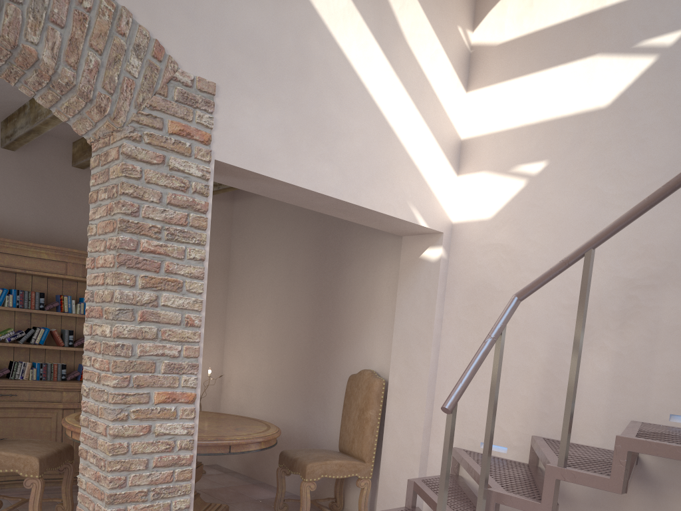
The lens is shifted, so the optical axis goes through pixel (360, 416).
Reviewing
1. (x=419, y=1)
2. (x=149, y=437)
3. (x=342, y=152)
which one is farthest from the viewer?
(x=419, y=1)

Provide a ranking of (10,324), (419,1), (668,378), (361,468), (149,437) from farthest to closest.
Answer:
(10,324)
(361,468)
(419,1)
(668,378)
(149,437)

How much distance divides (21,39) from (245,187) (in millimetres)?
1293

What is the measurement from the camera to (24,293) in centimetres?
486

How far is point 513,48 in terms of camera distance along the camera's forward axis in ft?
12.7

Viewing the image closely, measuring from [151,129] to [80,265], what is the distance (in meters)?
2.68

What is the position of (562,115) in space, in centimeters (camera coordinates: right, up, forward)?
(121, 182, 364)

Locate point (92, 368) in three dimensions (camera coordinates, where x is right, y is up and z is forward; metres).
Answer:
(-1.30, 0.23, 2.93)

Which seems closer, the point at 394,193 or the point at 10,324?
the point at 394,193

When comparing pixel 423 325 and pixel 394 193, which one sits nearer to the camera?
pixel 394 193

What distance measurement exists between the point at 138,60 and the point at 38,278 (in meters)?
3.02

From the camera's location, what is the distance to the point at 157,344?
2.86 m

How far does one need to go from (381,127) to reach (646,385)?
2.17m

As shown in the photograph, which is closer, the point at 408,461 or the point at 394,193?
the point at 394,193

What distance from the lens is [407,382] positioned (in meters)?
4.44

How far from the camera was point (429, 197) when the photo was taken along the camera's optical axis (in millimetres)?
4034

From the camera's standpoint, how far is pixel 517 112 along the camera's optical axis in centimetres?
386

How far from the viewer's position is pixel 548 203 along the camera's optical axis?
12.2ft

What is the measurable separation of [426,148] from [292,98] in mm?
1095

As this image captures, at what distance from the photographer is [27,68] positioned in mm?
2456

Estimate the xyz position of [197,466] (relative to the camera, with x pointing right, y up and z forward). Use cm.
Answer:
(-122, -37, 450)

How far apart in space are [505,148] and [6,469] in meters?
3.77

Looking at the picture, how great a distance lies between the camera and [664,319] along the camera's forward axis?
10.6ft
